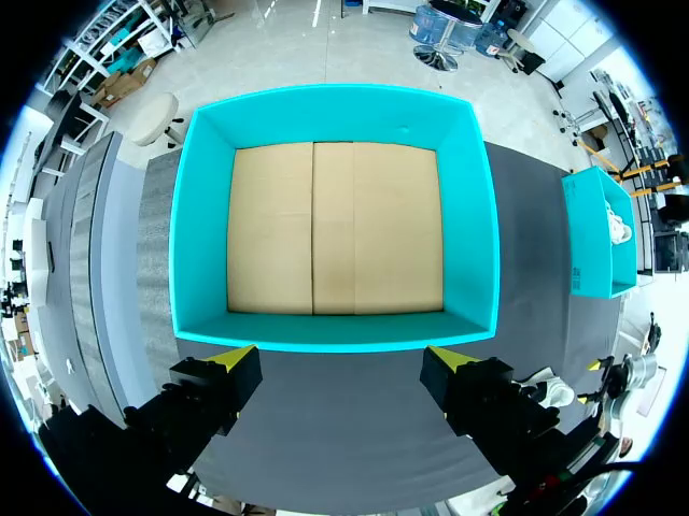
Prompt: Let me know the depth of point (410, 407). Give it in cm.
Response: 34.6 centimeters

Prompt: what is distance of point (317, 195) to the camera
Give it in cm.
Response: 34.2 centimeters

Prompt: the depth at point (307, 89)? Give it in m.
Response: 0.211 meters

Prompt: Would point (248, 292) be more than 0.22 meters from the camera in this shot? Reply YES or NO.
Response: YES

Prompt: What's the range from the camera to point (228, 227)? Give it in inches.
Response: 13.4 inches

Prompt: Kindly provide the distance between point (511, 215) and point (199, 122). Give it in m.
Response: 0.547 meters

